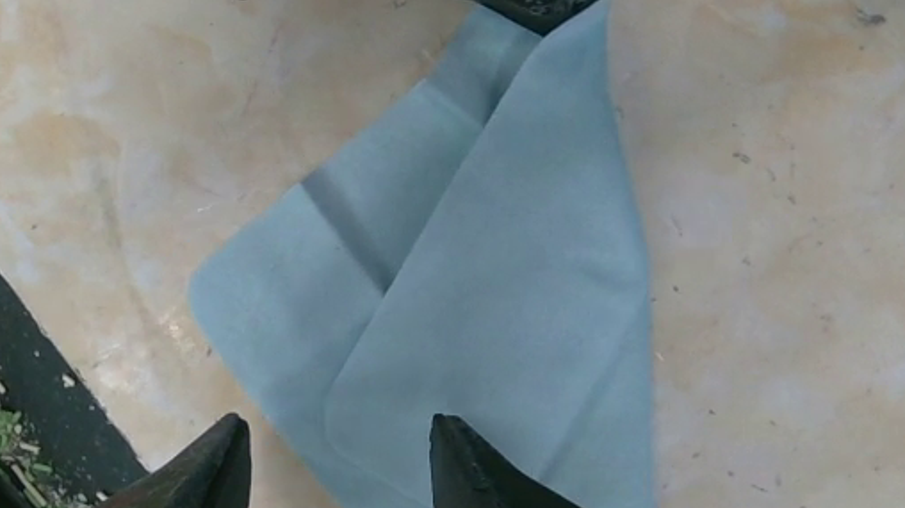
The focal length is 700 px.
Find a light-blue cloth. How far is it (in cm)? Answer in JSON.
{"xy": [455, 270], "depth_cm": 15.6}
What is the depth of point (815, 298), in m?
0.154
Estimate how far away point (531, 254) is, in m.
0.155
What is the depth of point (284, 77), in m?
0.151
